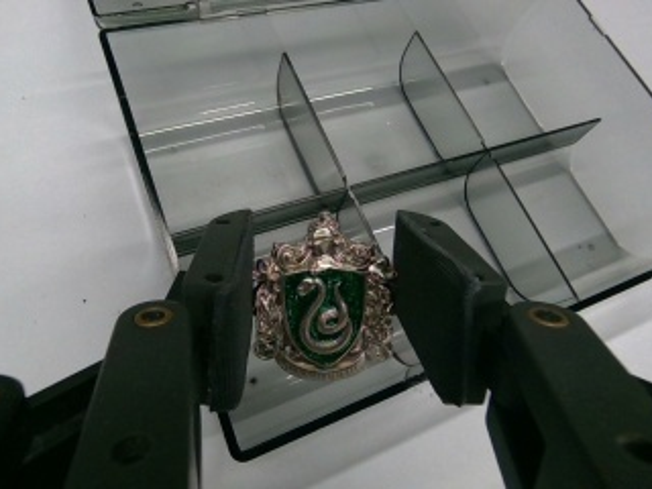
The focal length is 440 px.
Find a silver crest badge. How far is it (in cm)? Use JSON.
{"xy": [320, 298], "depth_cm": 9.2}
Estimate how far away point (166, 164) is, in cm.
16.3
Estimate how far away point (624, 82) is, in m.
0.166
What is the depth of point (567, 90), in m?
0.187
